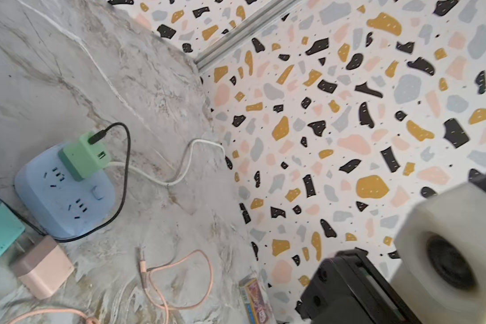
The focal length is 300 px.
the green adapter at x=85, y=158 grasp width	5.0 cm
